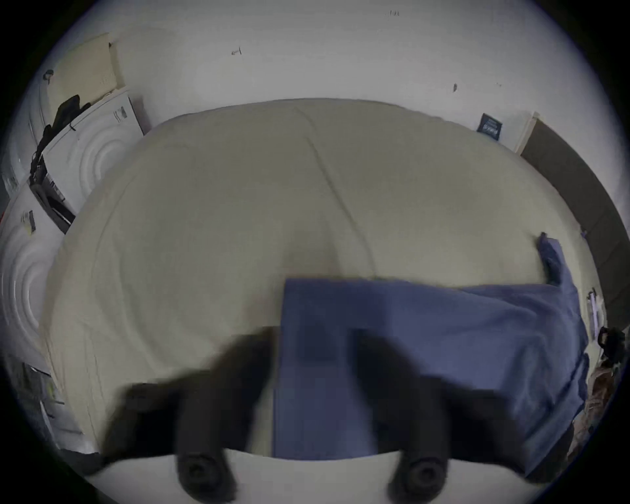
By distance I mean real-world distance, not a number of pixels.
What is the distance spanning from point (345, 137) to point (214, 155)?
246 millimetres

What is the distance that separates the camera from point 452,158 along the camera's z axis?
11.68 inches

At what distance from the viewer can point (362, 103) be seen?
53.7cm

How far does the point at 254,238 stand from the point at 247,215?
34 mm

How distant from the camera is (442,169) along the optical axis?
26.0 centimetres

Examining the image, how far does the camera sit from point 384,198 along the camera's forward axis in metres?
0.21

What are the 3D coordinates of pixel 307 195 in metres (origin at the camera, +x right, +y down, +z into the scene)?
(-0.009, -0.065, 0.206)

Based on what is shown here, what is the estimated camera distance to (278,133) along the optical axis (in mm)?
319

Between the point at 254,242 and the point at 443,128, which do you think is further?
the point at 443,128

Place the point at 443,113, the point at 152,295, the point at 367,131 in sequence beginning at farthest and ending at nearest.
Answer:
1. the point at 443,113
2. the point at 367,131
3. the point at 152,295

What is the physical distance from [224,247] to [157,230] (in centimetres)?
12.1

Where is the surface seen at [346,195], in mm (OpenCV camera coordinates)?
(36, -66, 207)

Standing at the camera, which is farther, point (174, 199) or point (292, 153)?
point (292, 153)

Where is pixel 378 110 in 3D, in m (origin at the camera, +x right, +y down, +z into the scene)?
(0.211, -0.475, 0.479)

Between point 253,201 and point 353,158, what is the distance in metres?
0.16

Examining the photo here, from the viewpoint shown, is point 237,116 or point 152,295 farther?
point 237,116

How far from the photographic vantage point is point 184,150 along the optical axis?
31.4cm

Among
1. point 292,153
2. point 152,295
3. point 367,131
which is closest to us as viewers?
point 152,295

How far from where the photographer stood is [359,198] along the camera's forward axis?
0.20 m

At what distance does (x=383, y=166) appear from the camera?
0.25 meters

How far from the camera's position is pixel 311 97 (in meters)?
0.62

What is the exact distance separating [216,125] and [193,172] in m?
0.28

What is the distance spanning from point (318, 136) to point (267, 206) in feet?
0.68
